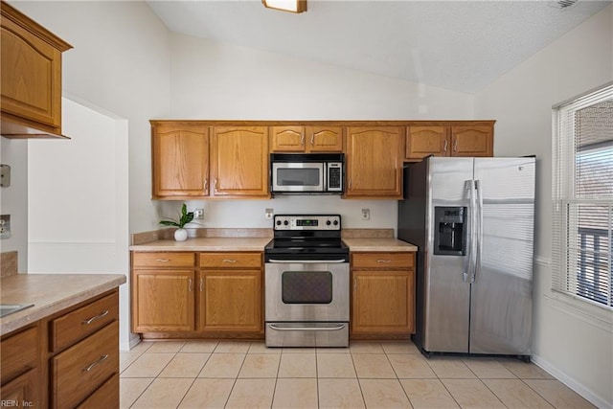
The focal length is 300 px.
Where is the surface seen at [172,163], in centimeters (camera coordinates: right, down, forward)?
(-136, -42, 307)

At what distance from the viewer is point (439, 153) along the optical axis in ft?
9.93

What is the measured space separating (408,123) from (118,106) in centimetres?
268

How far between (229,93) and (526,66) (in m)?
2.87

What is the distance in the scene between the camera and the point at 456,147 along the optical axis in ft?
9.92

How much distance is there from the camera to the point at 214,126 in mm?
3068

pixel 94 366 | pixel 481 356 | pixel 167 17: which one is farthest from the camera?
pixel 167 17

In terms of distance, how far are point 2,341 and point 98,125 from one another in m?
2.45

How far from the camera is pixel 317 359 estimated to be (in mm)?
2525

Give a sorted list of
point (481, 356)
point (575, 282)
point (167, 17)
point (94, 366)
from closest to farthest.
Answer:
point (94, 366), point (575, 282), point (481, 356), point (167, 17)

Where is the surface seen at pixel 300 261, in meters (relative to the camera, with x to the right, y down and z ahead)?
(-0.06, 0.51, 2.71)

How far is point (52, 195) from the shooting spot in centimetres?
293

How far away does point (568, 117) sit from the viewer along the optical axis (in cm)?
222

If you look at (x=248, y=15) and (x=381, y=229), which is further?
(x=381, y=229)

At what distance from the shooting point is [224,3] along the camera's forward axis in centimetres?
266

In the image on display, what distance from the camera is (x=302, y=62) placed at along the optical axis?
340 centimetres

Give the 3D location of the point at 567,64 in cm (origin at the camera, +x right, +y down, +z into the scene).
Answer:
(187, -100, 217)

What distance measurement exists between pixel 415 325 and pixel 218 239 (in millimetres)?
2108

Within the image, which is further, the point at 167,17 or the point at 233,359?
the point at 167,17

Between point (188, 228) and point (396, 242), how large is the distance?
2.26m

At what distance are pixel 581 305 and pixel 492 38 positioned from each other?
80.6 inches

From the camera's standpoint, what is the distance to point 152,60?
3.09 meters
